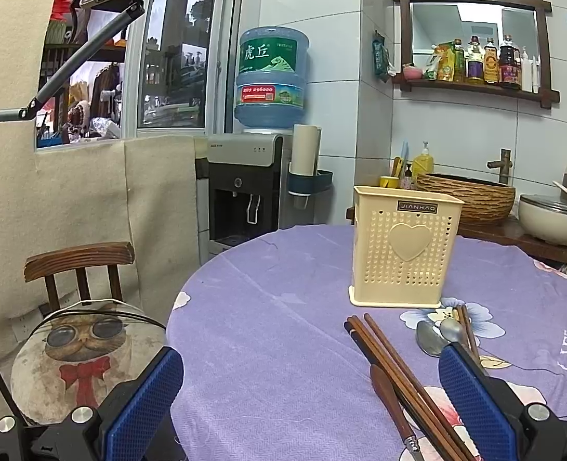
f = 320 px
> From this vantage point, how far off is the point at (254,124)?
43.9 inches
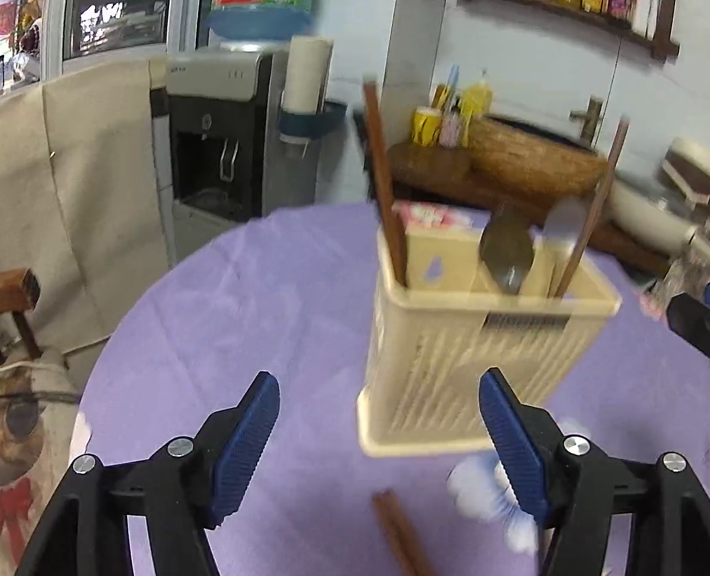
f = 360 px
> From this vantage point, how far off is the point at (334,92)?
33.6 inches
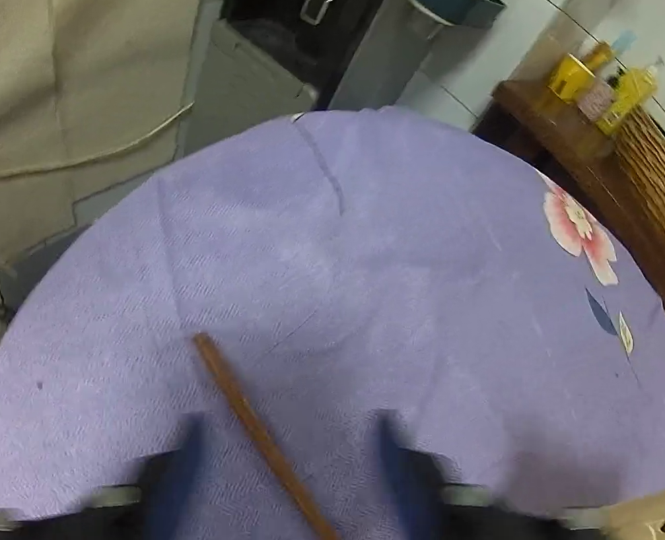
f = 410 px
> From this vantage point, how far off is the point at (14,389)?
5.0 inches
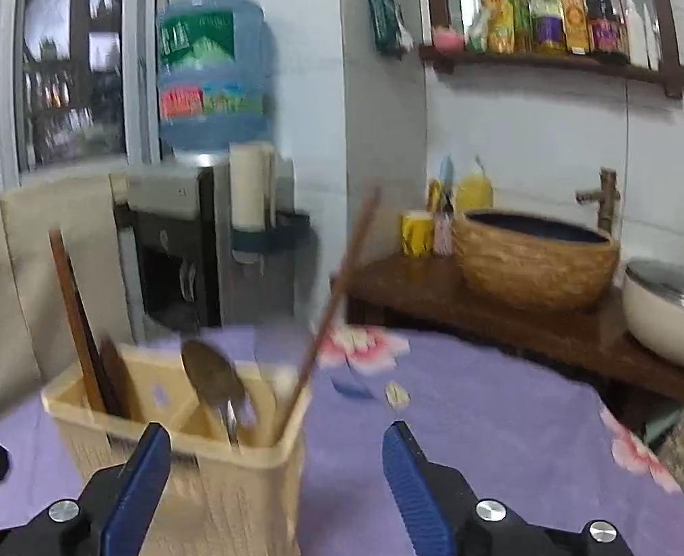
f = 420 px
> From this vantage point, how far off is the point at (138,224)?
37.5 inches
